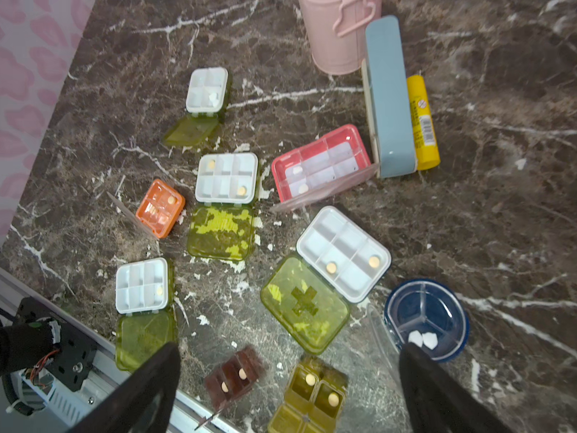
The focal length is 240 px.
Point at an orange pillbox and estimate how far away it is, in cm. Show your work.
Location: (161, 206)
Endpoints: (149, 227), (172, 188)
Span in pixels = √((172 − 149)² + (227 − 188)²) = 45 px
Real span ≈ 6.5 cm
Depth = focal length × real span ÷ span in pixels = 240 × 6.5 ÷ 45 = 34.7 cm
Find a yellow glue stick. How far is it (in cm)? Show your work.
Location: (423, 128)
Endpoints: (417, 75), (429, 168)
Span in pixels = √((429 − 417)² + (168 − 75)²) = 94 px
Real span ≈ 10.0 cm
Depth = focal length × real span ÷ span in pixels = 240 × 10.0 ÷ 94 = 25.5 cm
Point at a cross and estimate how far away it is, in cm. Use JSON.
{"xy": [305, 305], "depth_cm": 29.1}
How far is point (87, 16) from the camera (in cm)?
59.3
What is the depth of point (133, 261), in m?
0.38
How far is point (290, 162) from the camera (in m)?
0.32
